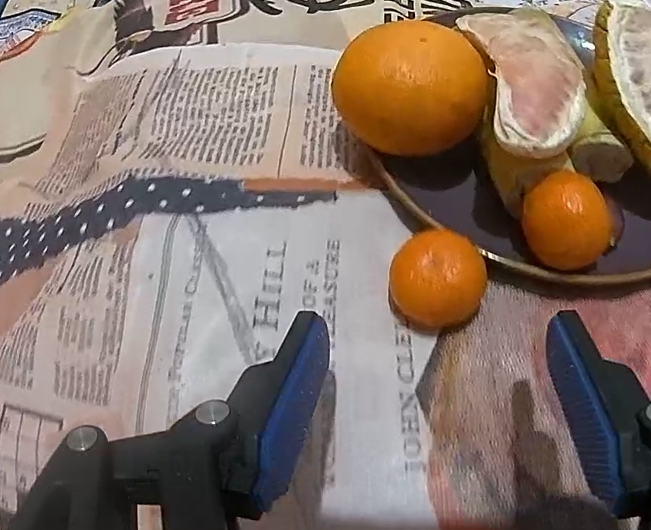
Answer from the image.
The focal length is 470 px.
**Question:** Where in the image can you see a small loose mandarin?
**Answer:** <437, 277>

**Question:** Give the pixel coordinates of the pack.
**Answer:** can't see any pack

